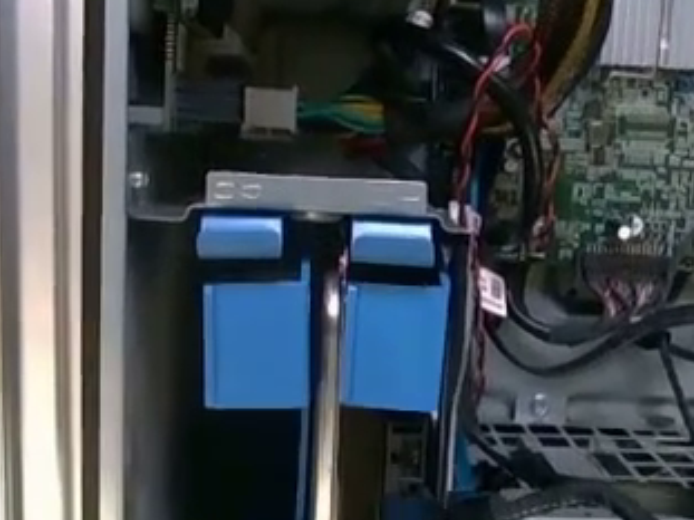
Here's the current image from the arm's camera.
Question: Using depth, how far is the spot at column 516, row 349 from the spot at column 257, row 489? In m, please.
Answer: Roughly 0.109 m in a straight line.

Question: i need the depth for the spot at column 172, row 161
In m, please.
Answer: Its depth is about 0.183 m.

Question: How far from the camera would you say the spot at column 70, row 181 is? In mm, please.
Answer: I'd say 329 mm.

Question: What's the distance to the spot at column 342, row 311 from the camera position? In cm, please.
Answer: Maybe 18.2 cm.

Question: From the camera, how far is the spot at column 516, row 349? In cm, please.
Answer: Depth: 33.1 cm.

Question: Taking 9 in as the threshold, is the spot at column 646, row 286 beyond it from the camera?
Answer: yes

